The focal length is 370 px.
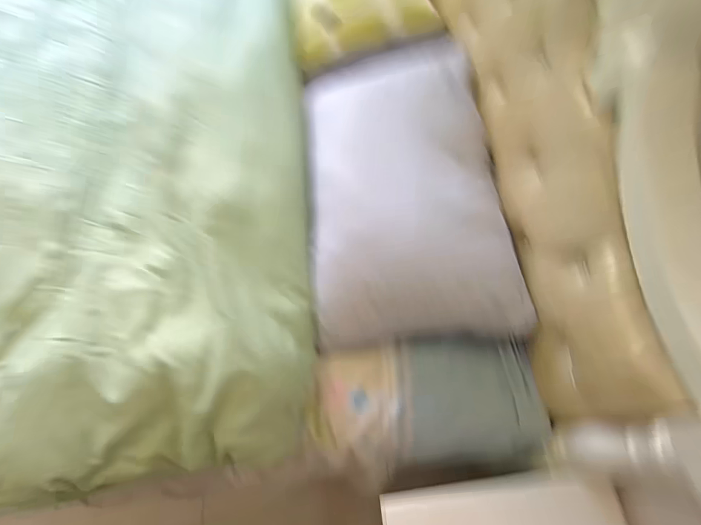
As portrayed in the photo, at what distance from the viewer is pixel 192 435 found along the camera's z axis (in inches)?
22.91

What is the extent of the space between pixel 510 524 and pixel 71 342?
2.712ft

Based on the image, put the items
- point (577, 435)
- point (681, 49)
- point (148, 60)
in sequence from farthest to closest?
point (148, 60) → point (577, 435) → point (681, 49)

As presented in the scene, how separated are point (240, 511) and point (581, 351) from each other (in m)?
1.023

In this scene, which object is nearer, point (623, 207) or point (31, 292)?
point (623, 207)

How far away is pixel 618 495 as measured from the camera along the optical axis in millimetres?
636

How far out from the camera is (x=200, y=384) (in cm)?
58.8

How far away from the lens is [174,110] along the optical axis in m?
0.856

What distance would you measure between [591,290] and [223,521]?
1124 millimetres

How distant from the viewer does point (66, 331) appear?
2.040 feet

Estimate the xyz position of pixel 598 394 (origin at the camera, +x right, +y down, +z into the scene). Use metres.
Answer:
(0.371, 0.198, 0.557)

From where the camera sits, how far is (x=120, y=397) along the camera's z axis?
1.862 feet

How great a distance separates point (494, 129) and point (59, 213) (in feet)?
3.035

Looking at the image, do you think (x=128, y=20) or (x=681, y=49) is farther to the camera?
(x=128, y=20)

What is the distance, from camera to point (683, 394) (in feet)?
1.408

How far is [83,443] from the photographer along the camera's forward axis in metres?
0.563

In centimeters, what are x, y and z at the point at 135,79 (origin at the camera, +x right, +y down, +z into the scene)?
(-53.1, -45.3, 92.1)

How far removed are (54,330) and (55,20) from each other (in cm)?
99.1

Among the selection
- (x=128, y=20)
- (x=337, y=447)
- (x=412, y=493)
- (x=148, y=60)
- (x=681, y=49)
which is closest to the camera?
(x=681, y=49)

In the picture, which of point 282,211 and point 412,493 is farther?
point 412,493

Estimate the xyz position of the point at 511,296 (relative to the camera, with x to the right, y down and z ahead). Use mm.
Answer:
(276, 58, 636)

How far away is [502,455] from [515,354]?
0.193 metres

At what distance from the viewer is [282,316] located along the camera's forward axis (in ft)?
2.246
